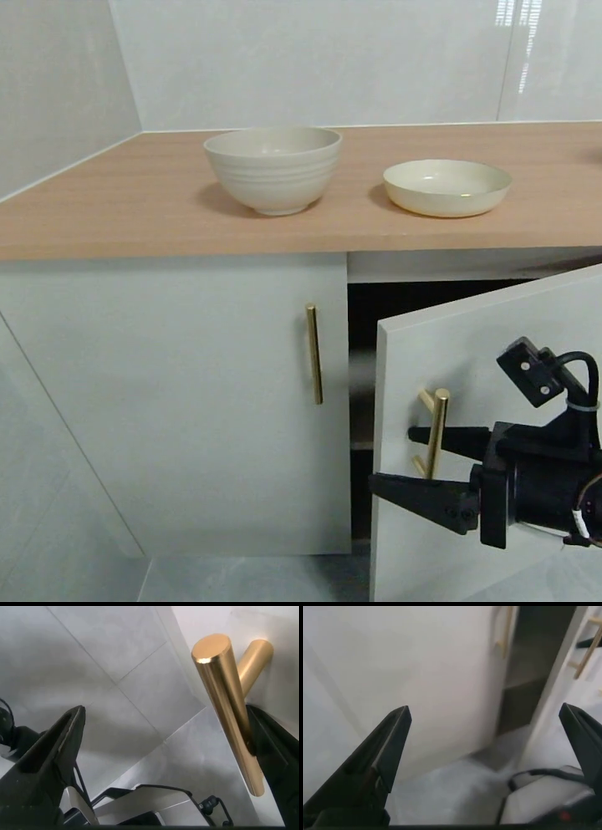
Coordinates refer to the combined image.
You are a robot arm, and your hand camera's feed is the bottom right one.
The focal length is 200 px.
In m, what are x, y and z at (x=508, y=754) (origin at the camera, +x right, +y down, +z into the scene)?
(0.269, 0.175, 0.955)

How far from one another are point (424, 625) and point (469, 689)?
9.47 inches

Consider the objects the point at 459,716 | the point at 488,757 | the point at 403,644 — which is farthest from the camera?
the point at 488,757

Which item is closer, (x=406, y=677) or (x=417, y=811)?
(x=406, y=677)

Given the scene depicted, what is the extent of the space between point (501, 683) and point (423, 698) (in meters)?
0.253

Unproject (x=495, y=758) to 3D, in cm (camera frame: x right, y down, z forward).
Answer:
(20.5, 19.2, 94.2)

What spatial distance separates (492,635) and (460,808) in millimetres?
663

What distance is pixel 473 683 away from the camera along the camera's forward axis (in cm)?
59.9

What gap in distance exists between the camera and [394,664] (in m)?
0.468

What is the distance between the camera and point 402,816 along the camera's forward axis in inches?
31.99

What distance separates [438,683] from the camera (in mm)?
554

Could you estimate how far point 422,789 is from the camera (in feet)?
2.858

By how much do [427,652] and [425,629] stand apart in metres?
0.055

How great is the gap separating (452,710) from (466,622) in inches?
11.00

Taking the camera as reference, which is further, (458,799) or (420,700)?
(458,799)

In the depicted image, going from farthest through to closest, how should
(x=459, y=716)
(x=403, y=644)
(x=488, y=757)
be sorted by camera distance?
1. (x=488, y=757)
2. (x=459, y=716)
3. (x=403, y=644)

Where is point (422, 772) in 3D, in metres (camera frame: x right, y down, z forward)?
(-0.128, 0.241, 0.911)

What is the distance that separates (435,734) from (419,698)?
189 millimetres

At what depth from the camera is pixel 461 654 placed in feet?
1.676

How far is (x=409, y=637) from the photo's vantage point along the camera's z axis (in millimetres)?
431

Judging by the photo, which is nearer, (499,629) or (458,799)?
(499,629)

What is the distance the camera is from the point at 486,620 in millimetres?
468

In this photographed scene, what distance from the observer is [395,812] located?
824 millimetres
